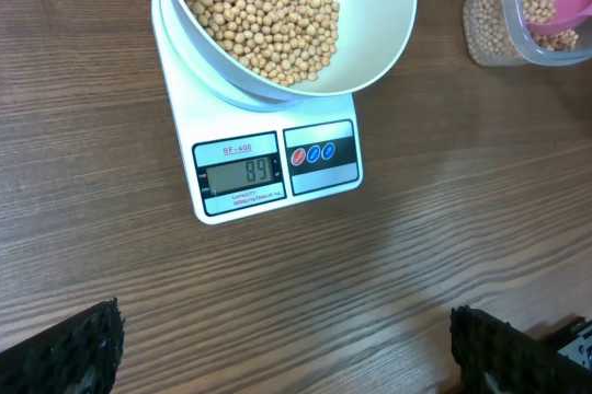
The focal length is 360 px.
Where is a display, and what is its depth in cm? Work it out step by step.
Position in the image: (245, 174)
Edge pixels: (208, 182), (271, 169)
Span in the image = √((271 − 208)² + (182 − 169)²) = 64 px
Actual span ≈ 5.0 cm
Depth = focal length × actual span ÷ span in the image = 360 × 5.0 ÷ 64 = 28.1 cm
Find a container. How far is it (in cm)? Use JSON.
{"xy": [503, 45], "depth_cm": 35.5}
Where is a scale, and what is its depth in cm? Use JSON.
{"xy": [271, 151], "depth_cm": 28.3}
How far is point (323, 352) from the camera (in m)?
0.321
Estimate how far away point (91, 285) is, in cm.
24.8
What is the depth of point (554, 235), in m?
0.460
